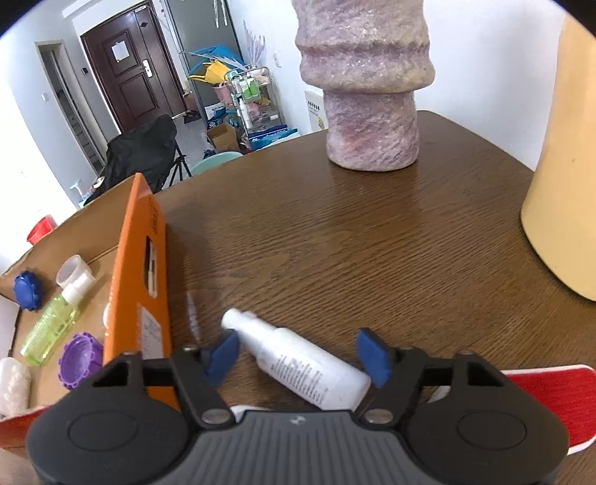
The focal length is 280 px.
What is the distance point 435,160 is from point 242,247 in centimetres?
23.9

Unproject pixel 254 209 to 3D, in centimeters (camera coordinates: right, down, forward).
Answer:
(-4.5, -6.0, 27.2)

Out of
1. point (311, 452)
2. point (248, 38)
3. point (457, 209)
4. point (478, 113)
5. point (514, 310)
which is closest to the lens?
point (311, 452)

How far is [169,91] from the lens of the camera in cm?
319.9

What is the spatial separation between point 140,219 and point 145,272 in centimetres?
5.0

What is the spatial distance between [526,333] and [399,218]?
144mm

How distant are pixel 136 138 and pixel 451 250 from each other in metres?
1.562

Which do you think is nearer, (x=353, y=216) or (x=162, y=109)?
(x=353, y=216)

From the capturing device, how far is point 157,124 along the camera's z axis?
115.4cm

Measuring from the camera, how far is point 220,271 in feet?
0.745

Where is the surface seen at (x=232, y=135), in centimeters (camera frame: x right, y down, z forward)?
(-47.2, -94.3, 177.1)

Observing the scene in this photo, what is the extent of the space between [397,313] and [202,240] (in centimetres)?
18.9

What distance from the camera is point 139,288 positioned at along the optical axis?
16.3 centimetres

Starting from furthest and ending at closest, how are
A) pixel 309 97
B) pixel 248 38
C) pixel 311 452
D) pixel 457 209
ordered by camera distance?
pixel 248 38, pixel 309 97, pixel 457 209, pixel 311 452

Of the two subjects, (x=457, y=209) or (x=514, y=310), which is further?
(x=457, y=209)

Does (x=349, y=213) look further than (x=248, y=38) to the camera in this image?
No

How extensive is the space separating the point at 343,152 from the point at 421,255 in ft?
0.470

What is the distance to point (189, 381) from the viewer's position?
0.230 ft

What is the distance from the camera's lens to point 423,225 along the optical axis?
21.9 cm

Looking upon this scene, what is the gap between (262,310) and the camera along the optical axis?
7.66 inches

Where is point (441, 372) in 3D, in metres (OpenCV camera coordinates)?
(0.047, 0.034, 0.080)

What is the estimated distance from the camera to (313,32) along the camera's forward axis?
0.175m

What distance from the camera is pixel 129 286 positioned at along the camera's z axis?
14.9cm
